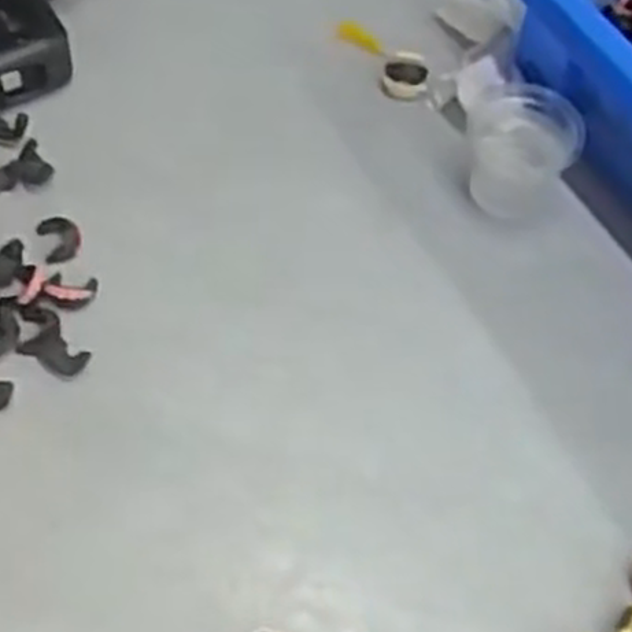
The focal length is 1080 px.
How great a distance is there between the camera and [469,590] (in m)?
0.309

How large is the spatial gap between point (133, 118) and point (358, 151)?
82mm

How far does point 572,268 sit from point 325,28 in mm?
136

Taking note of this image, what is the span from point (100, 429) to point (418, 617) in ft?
0.351

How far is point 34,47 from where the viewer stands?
370 mm

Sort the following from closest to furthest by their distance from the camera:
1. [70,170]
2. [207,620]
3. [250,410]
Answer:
[207,620] → [250,410] → [70,170]

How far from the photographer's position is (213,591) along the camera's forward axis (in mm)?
305

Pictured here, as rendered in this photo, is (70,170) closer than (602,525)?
No

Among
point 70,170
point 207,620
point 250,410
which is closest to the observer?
point 207,620

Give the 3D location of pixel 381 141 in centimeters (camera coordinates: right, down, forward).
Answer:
(2.4, -6.4, 39.5)

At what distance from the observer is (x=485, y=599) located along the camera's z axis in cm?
30.8

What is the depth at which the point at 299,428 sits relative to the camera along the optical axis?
1.094 feet

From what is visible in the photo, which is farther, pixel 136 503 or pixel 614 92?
pixel 614 92

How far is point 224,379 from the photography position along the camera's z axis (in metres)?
0.340

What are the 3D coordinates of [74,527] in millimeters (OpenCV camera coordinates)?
(-67, 59, 312)

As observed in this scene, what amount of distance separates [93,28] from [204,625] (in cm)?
22.6

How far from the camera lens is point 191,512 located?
31.7 cm

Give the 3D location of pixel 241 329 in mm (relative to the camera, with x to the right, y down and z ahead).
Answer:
(-24, 4, 350)

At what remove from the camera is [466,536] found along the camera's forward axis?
0.316m

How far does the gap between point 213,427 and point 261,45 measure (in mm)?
159

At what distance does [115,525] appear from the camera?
1.027 feet

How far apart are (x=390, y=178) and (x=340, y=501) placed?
12.2 centimetres

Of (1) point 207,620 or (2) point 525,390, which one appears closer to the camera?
(1) point 207,620
